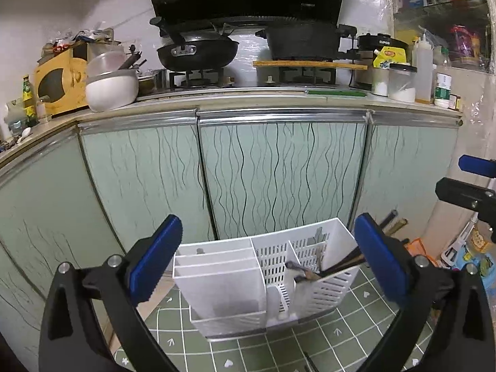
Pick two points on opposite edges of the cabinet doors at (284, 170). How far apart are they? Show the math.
Physical size ~ 43.9 cm
Edges: (206, 176), (360, 166)
Size in the image = sqrt((360 - 206)**2 + (176 - 166)**2) = 154 px
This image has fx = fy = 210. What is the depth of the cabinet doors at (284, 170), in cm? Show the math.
Depth = focal length * physical size / size in the image = 210 * 43.9 / 154 = 59.9 cm
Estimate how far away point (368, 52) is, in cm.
74.8
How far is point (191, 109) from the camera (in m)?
0.49
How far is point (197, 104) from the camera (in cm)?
49.7
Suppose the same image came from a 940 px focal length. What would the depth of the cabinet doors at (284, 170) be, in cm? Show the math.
Depth = focal length * physical size / size in the image = 940 * 43.9 / 154 = 268.0 cm
